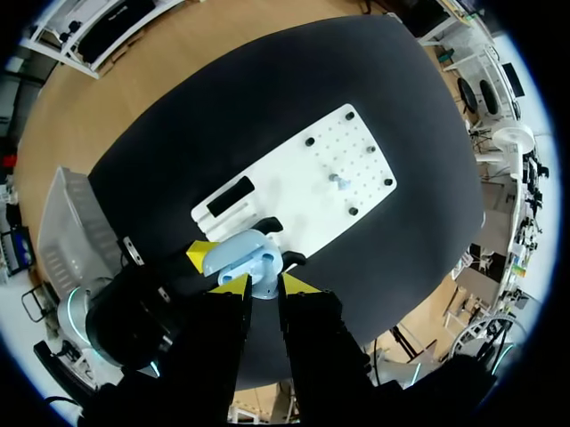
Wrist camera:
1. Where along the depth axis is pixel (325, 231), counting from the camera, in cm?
27.1
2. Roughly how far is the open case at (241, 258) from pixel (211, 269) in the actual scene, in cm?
2.3
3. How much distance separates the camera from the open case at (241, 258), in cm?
12.6
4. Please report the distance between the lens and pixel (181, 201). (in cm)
26.0
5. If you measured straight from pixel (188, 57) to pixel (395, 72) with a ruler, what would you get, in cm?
126.0
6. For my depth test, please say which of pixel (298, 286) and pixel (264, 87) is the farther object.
pixel (264, 87)
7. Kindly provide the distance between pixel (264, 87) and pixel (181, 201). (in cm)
21.4
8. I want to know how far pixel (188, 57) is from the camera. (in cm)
86.3
